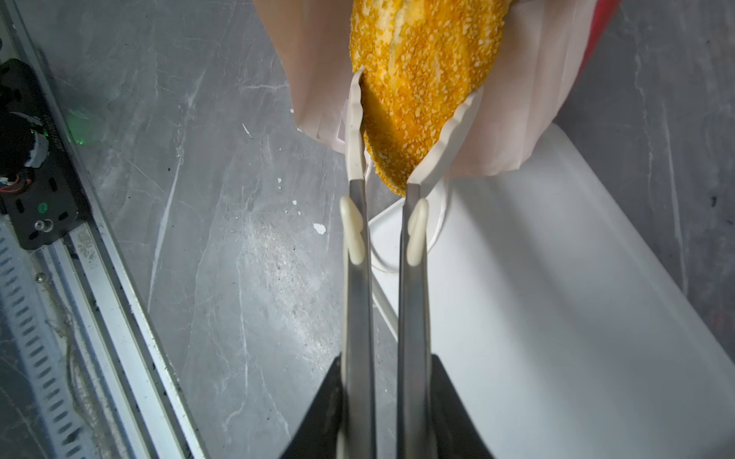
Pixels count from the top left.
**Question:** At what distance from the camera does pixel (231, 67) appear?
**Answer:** Approx. 11.1 in.

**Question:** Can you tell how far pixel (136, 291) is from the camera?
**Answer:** Approx. 10.3 in.

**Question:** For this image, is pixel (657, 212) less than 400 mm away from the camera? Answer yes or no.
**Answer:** Yes.

